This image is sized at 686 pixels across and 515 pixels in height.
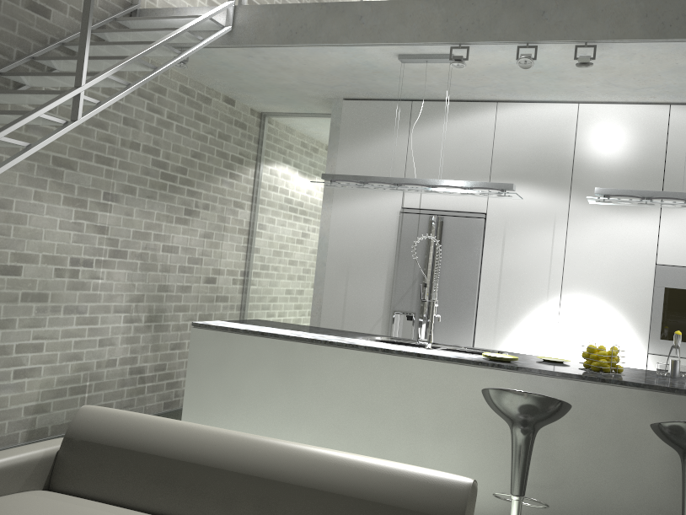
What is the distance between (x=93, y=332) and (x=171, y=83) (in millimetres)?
2205

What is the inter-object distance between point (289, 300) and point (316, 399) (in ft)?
9.85

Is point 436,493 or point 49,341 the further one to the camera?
point 49,341

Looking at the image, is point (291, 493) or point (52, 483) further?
point (52, 483)

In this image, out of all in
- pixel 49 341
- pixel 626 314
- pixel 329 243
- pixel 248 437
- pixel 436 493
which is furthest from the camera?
pixel 329 243

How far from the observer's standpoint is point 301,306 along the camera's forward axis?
7601 mm

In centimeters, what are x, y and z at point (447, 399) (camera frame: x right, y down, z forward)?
(61, 84, 439)

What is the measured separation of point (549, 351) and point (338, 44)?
2932 millimetres

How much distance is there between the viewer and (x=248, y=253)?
787 cm

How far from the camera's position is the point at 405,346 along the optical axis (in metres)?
4.81

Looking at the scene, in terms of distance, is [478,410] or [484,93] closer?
[478,410]

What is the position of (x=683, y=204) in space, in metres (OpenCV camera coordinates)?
(2.09, -0.33, 4.50)

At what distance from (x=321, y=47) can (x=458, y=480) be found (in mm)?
3557

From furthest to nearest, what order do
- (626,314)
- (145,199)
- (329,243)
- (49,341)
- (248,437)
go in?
(329,243)
(145,199)
(626,314)
(49,341)
(248,437)

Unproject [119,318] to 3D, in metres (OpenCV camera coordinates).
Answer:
(-1.80, 0.49, 6.10)

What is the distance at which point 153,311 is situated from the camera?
6503 millimetres

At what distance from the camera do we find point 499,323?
6180 millimetres

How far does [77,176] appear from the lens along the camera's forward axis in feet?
18.1

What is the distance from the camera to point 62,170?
17.7 ft

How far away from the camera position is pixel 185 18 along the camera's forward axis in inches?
213

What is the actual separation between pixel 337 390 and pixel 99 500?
5.93ft

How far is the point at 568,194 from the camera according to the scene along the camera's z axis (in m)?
6.02

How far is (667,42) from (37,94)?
3.72 meters
